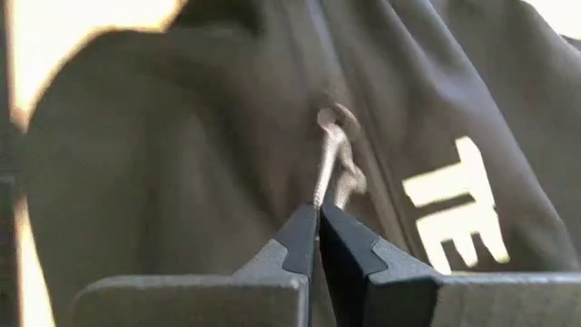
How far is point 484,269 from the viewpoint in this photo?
0.18 meters

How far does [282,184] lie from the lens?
188mm

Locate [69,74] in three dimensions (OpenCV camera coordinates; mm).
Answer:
(-159, -64, 208)

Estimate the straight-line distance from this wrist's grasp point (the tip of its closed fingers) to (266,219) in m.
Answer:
0.08

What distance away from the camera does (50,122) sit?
0.660 ft

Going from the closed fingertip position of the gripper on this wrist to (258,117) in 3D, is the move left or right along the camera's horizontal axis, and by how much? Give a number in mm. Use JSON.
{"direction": "left", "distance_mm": 32}

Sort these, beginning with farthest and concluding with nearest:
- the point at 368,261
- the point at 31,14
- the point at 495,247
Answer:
the point at 31,14 > the point at 495,247 > the point at 368,261

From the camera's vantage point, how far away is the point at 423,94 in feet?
0.64

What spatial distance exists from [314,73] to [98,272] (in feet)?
0.61

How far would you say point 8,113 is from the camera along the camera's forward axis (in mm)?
236

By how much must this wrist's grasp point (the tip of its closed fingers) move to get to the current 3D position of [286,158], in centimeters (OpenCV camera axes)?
(-1.4, -2.2, 7.9)

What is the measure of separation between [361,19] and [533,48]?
138 millimetres

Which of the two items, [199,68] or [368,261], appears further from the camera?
[199,68]

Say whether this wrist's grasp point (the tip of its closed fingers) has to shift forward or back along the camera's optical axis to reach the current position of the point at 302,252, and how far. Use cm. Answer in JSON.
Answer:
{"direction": "back", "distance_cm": 4.2}

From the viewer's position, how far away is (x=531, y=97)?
0.22 m

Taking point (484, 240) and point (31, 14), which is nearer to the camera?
point (484, 240)

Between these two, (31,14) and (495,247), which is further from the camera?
(31,14)

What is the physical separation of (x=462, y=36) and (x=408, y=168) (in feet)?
0.42

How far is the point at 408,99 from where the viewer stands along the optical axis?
195 mm

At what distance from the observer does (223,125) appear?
19.8 cm

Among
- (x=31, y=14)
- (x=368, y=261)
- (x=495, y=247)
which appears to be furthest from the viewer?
(x=31, y=14)

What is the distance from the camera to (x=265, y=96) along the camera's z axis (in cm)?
19.0

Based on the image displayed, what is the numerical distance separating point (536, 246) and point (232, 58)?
0.23 metres

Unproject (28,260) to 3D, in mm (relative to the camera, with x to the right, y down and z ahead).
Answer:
(-193, 70, 214)

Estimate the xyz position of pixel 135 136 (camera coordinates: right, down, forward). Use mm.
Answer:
(-107, -19, 200)

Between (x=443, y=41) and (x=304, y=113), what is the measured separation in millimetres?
118

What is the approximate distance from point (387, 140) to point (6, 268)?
28.7 cm
